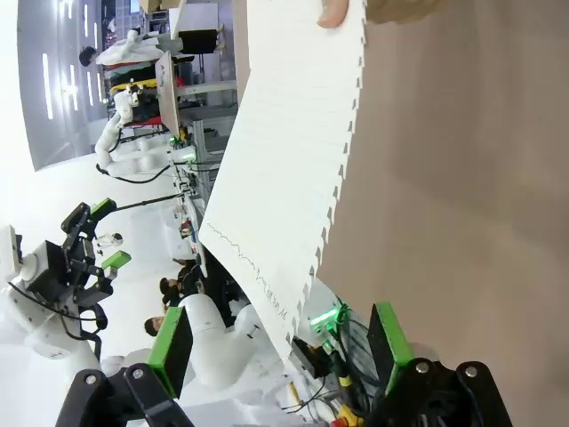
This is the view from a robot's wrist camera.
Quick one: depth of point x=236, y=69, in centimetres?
69.1 centimetres

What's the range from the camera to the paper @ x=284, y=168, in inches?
7.3 inches

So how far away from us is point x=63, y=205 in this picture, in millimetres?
2928 millimetres

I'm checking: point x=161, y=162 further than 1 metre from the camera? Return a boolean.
true

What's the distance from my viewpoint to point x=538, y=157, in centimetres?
18.1 centimetres

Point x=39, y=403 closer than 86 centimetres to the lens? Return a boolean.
false

